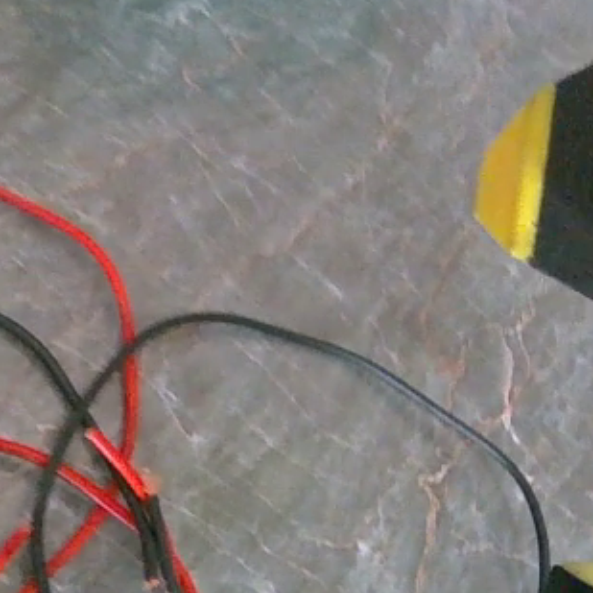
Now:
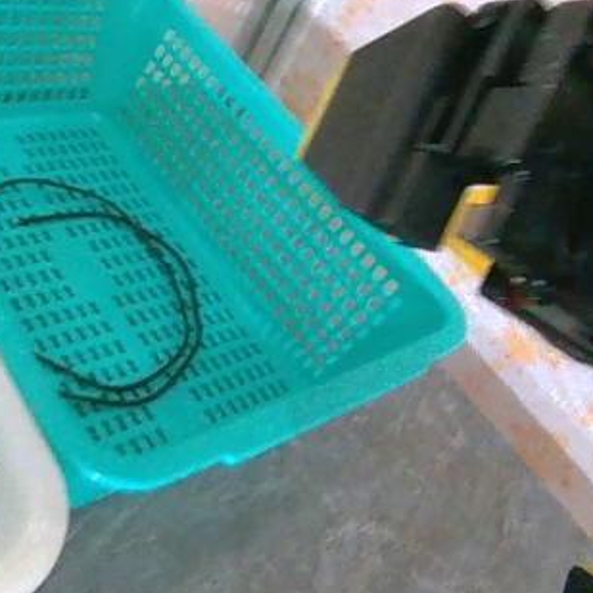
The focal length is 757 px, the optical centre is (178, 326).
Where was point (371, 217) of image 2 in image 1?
moved
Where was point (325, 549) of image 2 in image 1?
[454, 5]
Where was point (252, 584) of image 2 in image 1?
[382, 11]
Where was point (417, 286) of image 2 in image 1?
out of view
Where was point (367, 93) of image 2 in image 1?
out of view
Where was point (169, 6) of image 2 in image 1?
out of view
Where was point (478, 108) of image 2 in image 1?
moved
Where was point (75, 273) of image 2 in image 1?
out of view
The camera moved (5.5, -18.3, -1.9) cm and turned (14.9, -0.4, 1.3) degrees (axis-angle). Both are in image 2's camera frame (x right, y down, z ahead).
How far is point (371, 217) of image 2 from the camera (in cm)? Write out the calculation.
In image 1: it moved, so can't triangulate
Estimated depth ≈ 19.7 cm
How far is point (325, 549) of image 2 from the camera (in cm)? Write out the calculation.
In image 1: (454, 5)
Lens distortion: small
With the camera's turn undone = (454, 5) rotated by (-14.9, 0.4, -1.3) degrees = (435, 212)
Disparity in y = 212 − 549 = -337 px
Pixels from centre = 212 − 326 = -114 px
Depth = (focal length × move down − pixels from centre × move ahead) / disparity = (757 × (-18.3) − (-114) × (-1.9)) / (-337) = (-13853.1 − 216.6) / (-337) = -14069.7 / (-337) = 41.7 cm
